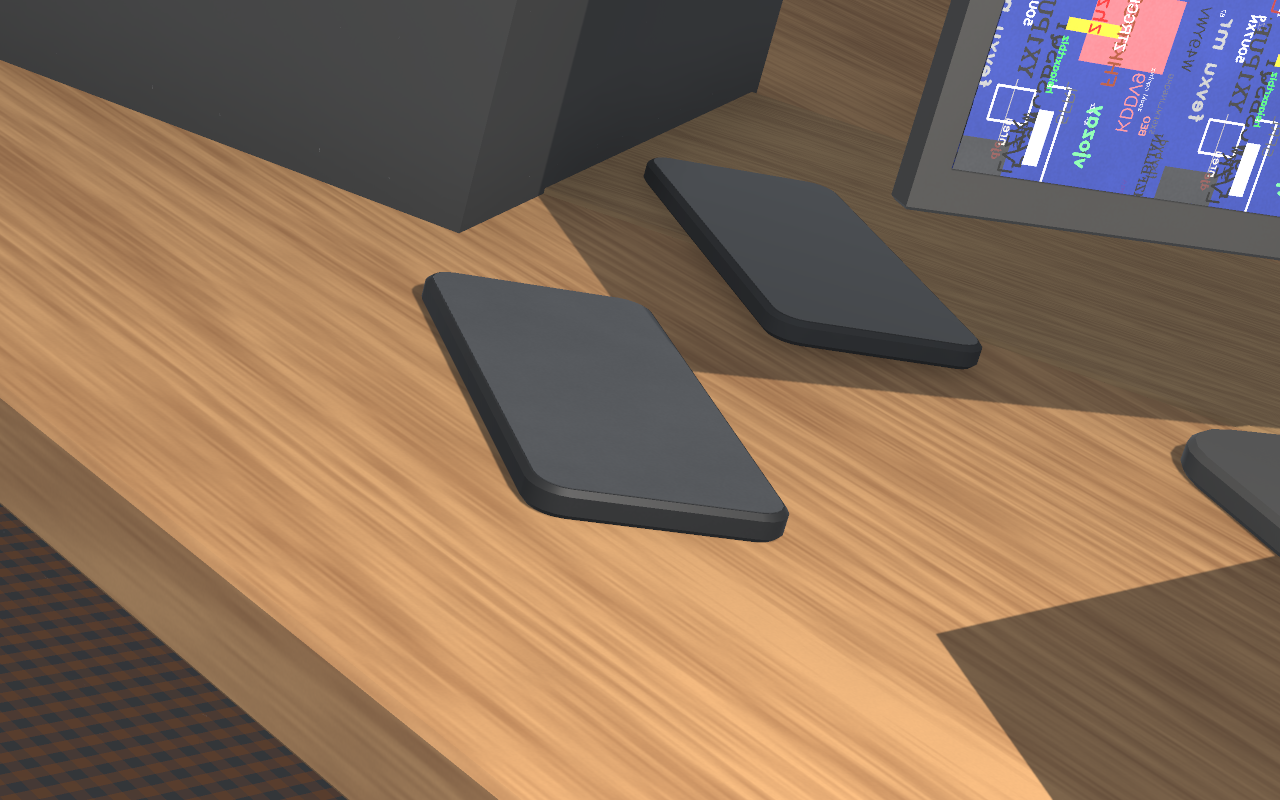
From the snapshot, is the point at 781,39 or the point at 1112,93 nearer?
the point at 1112,93

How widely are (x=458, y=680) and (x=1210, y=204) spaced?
0.777ft

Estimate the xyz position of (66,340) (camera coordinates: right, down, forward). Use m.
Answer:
(-0.145, -0.015, 0.669)

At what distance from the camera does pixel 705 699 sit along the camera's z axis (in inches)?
22.72

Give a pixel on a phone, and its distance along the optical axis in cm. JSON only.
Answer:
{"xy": [599, 411], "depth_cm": 69.6}

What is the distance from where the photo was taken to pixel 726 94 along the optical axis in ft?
3.472

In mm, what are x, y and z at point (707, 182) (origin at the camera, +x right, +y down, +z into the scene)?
(23, -75, 919)

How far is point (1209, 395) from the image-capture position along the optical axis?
0.870 m

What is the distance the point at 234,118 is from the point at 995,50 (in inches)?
12.20

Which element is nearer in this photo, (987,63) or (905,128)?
(987,63)

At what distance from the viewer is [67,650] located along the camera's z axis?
205.3 centimetres

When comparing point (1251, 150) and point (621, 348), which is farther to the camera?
point (621, 348)

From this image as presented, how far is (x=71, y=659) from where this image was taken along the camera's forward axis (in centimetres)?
204.2

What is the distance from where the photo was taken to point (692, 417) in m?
0.710

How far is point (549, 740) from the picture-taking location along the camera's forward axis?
0.542 metres

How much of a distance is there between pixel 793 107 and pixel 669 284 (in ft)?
0.881

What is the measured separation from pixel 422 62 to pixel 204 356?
6.72 inches

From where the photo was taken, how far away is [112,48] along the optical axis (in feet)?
2.810
